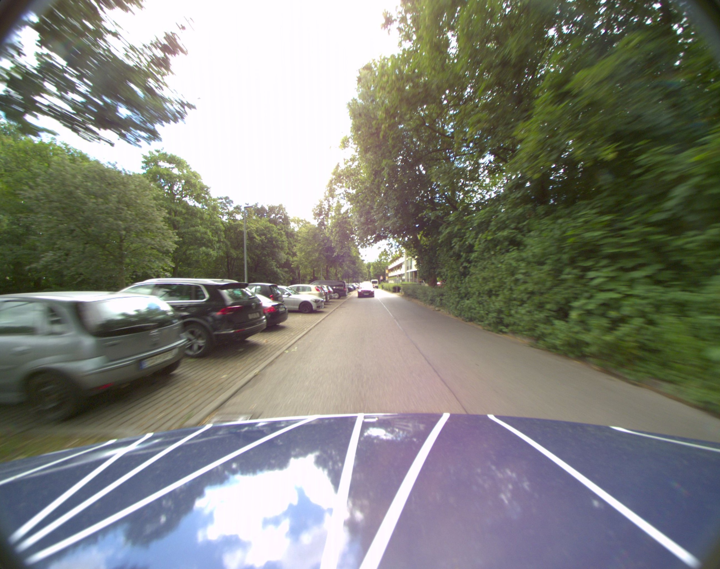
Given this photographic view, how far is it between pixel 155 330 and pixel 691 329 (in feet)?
24.1

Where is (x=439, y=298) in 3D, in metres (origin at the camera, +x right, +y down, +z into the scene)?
(3.99, 0.56, 13.02)

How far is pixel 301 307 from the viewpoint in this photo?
43.0 feet

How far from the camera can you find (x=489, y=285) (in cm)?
663

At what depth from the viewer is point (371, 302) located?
2023 cm

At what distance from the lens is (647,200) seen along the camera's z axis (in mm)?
3971

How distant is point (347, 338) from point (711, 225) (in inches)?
283

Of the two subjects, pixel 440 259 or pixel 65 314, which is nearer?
pixel 65 314

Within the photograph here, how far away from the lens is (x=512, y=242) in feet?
19.8

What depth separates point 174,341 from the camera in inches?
160

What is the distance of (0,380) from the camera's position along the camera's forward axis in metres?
2.71

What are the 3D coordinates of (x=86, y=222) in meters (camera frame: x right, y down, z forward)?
(-12.88, -3.05, 11.83)

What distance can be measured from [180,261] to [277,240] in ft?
37.5

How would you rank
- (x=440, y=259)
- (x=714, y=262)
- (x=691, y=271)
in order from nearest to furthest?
(x=691, y=271)
(x=714, y=262)
(x=440, y=259)

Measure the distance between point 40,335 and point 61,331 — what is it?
21 centimetres

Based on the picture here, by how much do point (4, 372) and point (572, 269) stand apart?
8492 mm

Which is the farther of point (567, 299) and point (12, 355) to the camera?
point (567, 299)

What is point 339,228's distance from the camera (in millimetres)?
19863

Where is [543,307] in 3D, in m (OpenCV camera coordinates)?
(3.40, 0.38, 4.72)

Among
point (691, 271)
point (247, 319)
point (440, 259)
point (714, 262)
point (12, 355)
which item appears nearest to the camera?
point (12, 355)

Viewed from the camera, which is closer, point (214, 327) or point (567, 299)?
point (567, 299)

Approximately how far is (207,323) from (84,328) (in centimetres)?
208

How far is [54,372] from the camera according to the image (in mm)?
2734
